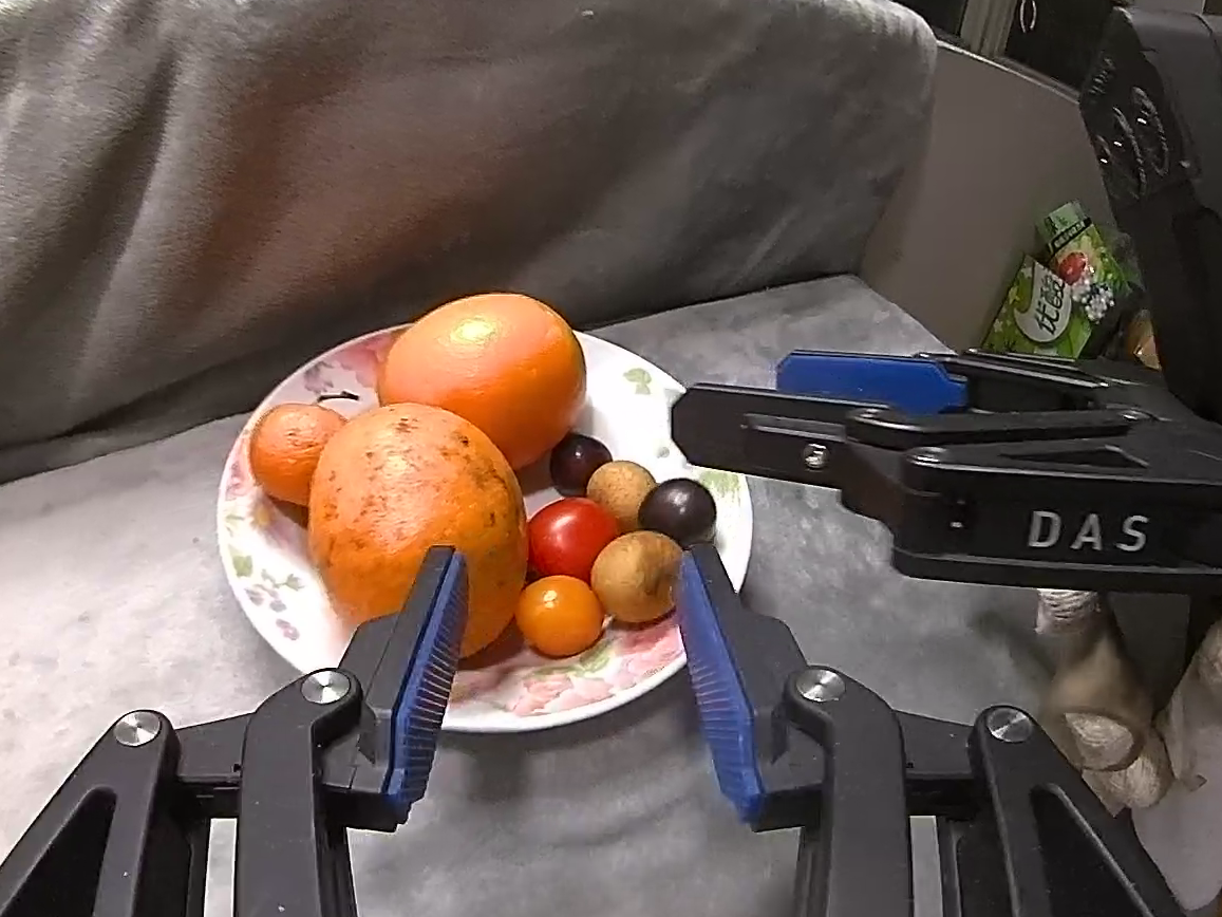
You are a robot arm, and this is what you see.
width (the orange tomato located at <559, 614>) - 2.4cm.
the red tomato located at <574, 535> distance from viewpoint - 19.8cm.
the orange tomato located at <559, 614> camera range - 17.4cm.
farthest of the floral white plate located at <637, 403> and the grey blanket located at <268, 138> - The floral white plate.
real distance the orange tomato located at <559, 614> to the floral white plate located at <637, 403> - 10.9cm.
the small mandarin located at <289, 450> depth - 18.4cm.
